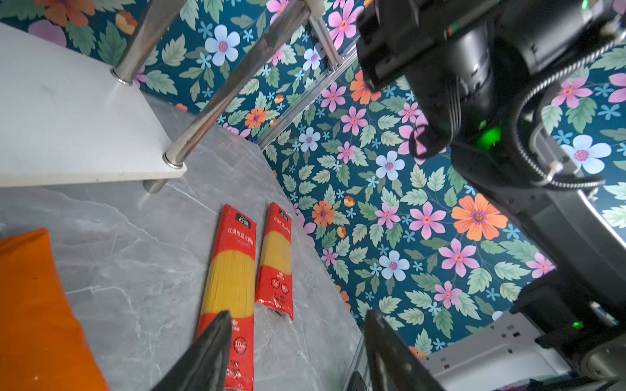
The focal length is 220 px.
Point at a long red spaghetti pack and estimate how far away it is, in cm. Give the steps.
Pixel: (229, 289)
Endpoints: (203, 297), (253, 298)
Span in the image = √((253 - 203)² + (298 - 297)²) = 50 px
Physical span ≈ 7.9 cm
Distance from the camera = focal length × physical span / span in the image = 220 × 7.9 / 50 = 34.8 cm
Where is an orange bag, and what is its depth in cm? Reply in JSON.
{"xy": [46, 359], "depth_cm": 15.3}
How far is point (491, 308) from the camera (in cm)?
57.4
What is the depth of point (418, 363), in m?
0.064
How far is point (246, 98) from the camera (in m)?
0.701
